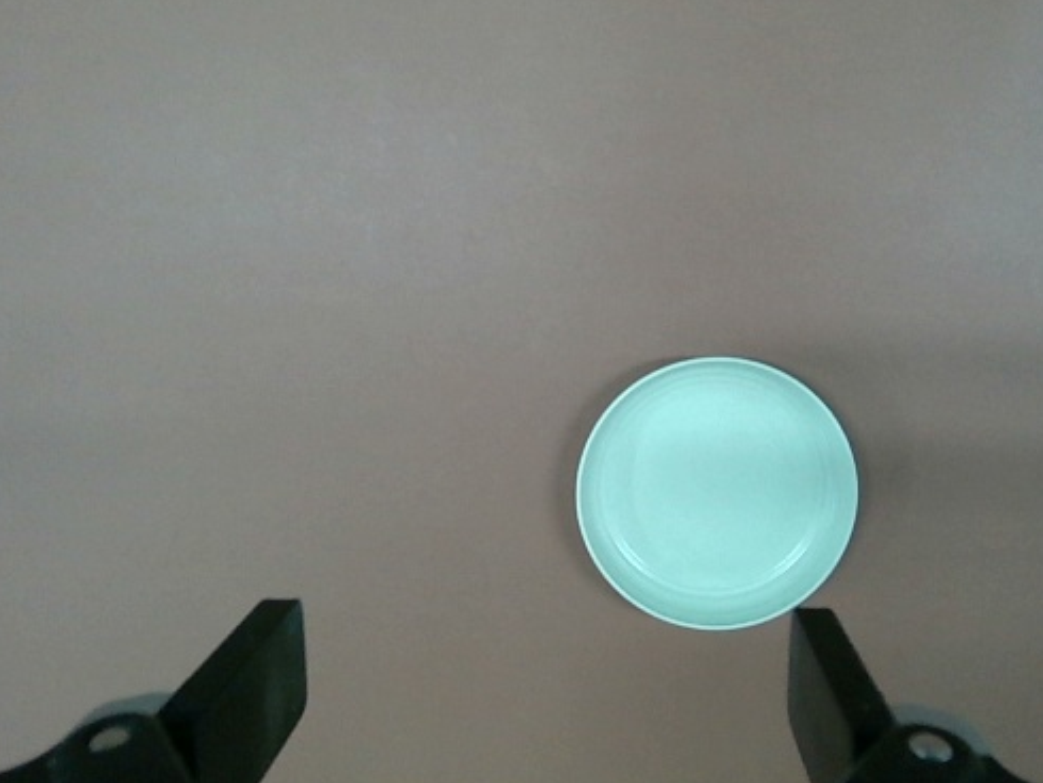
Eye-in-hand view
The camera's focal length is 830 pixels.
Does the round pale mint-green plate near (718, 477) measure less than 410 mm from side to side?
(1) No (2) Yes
2
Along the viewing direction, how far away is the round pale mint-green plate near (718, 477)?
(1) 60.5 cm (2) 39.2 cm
1
